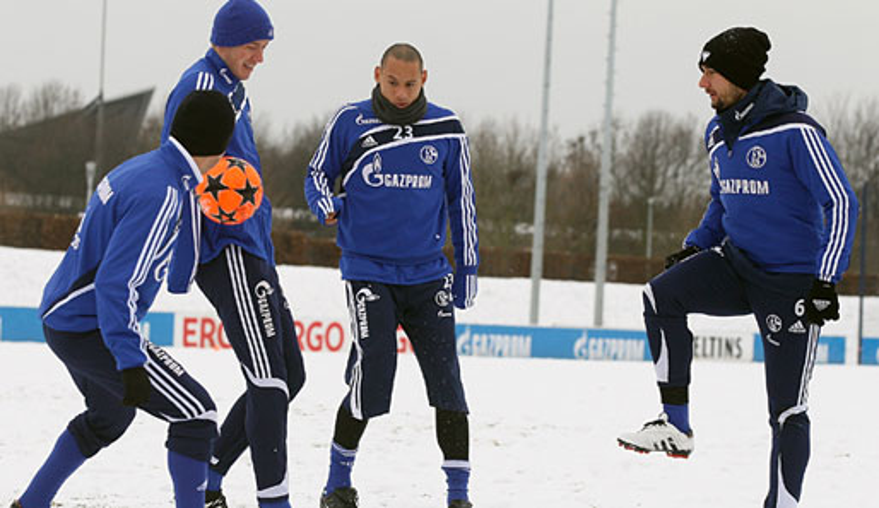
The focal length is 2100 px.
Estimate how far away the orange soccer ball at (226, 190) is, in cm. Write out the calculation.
Edge pixels: (230, 155), (230, 225)
Actual size ≈ 28.6 cm
Size in pixels = 225 - 155 = 70 px
Depth = focal length · actual size / size in pixels = 2100 · 28.6 / 70 = 858.0 cm
